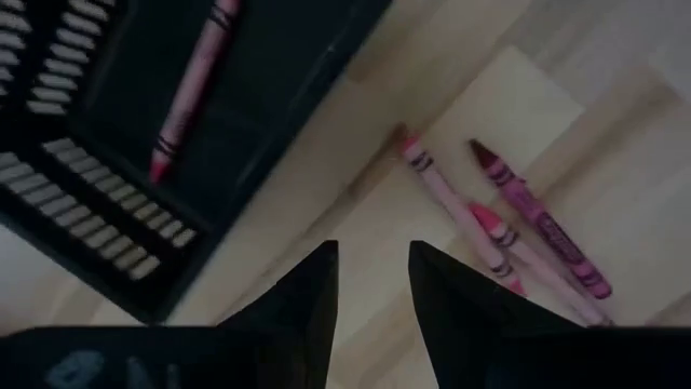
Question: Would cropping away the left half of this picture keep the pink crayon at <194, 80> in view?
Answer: no

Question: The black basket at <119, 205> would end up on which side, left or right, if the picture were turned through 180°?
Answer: right

